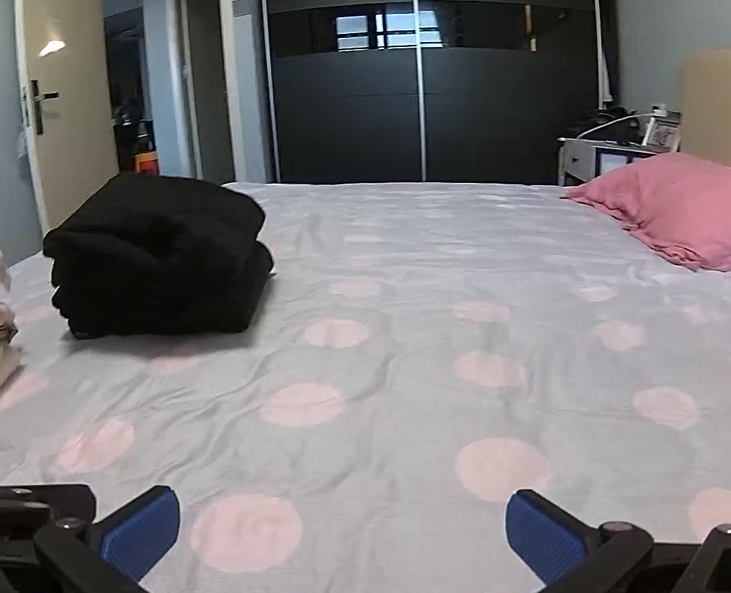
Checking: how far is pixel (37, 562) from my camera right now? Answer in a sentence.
Pixel (37, 562) appears at a camera distance of 0.2 feet.
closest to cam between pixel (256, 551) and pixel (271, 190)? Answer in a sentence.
When pixel (256, 551) and pixel (271, 190) are compared by distance to the camera, the closer is pixel (256, 551).
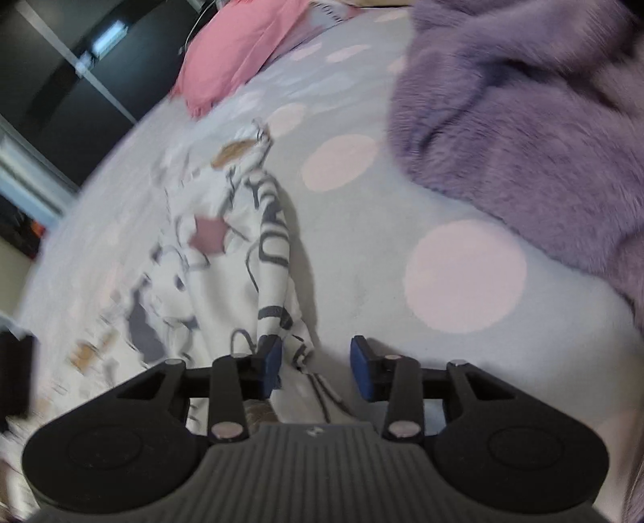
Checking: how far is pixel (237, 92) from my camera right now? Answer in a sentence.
Pixel (237, 92) appears at a camera distance of 1.7 feet.
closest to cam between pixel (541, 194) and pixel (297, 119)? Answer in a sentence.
When pixel (541, 194) and pixel (297, 119) are compared by distance to the camera, the closer is pixel (541, 194).
